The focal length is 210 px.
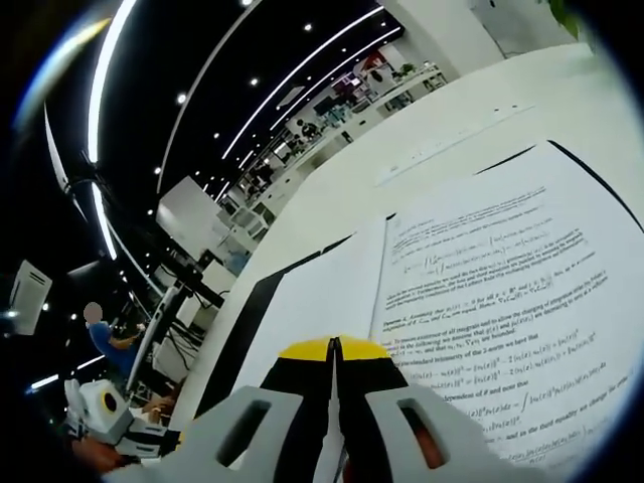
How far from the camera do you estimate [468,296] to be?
9.6cm

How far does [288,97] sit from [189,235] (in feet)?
14.598

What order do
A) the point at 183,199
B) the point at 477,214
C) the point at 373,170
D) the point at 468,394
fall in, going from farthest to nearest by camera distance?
the point at 183,199, the point at 373,170, the point at 477,214, the point at 468,394

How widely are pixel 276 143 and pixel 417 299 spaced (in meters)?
5.911

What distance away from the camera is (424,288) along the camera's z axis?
12.3 centimetres

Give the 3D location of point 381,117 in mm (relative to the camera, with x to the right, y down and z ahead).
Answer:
(520, -1287, 1796)

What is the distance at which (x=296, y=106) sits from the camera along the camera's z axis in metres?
5.013

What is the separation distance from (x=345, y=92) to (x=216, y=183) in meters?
3.961

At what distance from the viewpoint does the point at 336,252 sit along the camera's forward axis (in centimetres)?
25.0

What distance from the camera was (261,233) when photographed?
126.67 inches

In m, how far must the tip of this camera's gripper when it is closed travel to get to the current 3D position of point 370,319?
0.030

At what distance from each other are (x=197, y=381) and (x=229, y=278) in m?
1.690

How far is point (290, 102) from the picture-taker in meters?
4.932

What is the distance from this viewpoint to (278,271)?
1.199 ft

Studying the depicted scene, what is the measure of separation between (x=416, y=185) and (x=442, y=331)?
0.188 meters

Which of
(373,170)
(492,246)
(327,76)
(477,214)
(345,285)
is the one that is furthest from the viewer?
(327,76)

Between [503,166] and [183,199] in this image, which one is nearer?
[503,166]

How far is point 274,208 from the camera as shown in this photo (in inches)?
109.56

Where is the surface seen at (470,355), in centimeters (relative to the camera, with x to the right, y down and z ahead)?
(6.5, 5.1, 7.3)

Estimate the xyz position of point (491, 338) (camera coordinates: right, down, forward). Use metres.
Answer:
(0.075, 0.043, 0.070)

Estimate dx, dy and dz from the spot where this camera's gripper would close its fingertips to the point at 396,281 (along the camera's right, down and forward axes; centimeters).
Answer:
(4.4, -3.7, 1.9)

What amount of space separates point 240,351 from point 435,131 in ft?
1.559

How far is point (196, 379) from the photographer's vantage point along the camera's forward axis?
29.1cm

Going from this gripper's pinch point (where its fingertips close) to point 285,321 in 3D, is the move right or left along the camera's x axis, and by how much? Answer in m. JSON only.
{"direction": "left", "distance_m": 0.054}

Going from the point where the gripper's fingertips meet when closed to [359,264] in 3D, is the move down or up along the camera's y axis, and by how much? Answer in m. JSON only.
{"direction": "up", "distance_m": 0.045}

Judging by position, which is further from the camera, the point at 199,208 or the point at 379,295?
the point at 199,208
